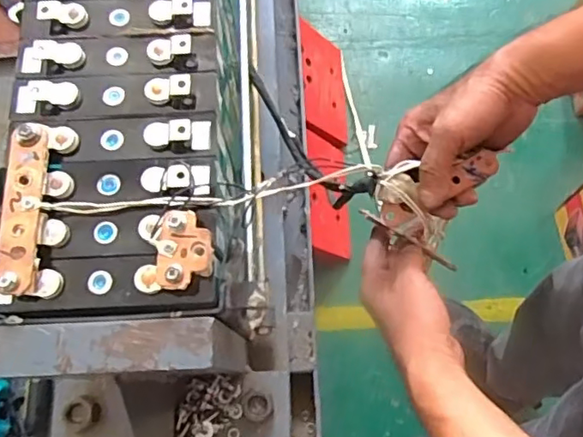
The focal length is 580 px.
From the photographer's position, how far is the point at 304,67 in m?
1.319

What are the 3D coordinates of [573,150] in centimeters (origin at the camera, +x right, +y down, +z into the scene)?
(71.0, -17.2, 142.8)

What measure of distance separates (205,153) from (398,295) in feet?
0.693

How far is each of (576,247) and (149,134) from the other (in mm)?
1171

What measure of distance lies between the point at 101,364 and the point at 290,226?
13.48 inches

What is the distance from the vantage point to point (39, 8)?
389mm

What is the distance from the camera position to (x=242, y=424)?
49.2cm

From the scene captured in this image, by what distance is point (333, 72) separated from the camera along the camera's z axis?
4.663 ft

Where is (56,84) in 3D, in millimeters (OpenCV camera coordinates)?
(-152, -87, 374)

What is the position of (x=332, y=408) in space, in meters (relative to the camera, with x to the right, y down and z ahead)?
(0.089, 0.411, 1.263)

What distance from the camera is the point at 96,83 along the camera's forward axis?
382 mm

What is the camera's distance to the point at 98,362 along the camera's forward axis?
1.089ft

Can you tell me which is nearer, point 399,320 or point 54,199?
point 54,199

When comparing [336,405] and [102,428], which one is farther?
[336,405]

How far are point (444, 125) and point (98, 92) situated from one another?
250 millimetres

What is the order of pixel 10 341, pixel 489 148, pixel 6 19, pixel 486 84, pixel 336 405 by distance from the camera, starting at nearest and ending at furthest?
pixel 10 341 < pixel 486 84 < pixel 489 148 < pixel 6 19 < pixel 336 405

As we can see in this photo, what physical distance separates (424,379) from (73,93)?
31.8 cm

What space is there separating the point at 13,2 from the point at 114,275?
0.539 metres

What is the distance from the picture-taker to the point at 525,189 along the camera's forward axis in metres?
1.479

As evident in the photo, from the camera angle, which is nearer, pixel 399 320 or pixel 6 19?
pixel 399 320

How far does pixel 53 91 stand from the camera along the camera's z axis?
374 millimetres

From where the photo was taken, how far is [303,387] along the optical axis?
60.7cm

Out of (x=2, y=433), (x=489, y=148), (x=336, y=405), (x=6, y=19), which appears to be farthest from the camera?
(x=336, y=405)
